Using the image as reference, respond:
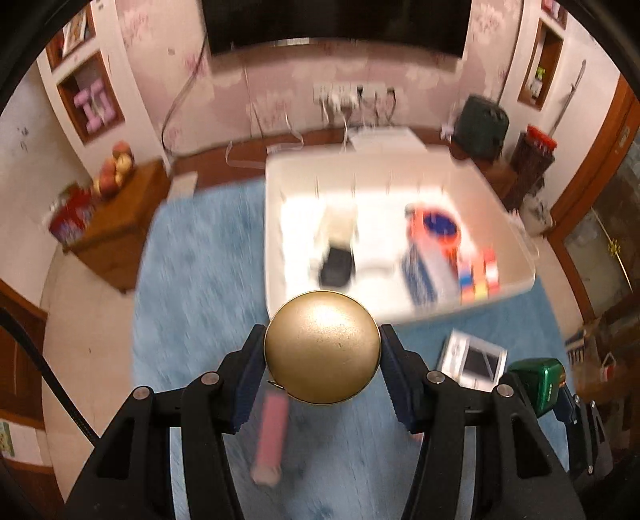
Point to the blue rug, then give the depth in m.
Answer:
[192,280], 0.312 m

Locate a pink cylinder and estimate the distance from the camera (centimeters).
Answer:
(272,431), 20.3 centimeters

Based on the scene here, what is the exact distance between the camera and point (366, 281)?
12.11 inches

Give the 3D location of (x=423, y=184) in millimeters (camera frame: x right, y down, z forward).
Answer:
(176, -142, 379)

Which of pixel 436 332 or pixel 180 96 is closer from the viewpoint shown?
pixel 436 332

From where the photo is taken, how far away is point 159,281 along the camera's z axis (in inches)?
12.25

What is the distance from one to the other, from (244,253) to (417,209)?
0.849ft

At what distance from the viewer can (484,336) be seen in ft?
0.866

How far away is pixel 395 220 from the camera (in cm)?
35.8

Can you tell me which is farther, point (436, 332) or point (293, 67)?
point (293, 67)

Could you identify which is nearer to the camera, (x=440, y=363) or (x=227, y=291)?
(x=440, y=363)

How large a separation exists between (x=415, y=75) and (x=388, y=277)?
3.593 ft

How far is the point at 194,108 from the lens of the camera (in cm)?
79.5

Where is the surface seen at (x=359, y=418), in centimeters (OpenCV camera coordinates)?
(4.2, 16.3, 22.7)

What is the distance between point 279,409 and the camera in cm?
21.6

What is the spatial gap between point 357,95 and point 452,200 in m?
0.850

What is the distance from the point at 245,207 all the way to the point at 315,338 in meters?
0.328

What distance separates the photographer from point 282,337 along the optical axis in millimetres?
102

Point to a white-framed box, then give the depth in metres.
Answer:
(472, 357), 0.233 metres

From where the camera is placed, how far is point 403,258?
12.23 inches
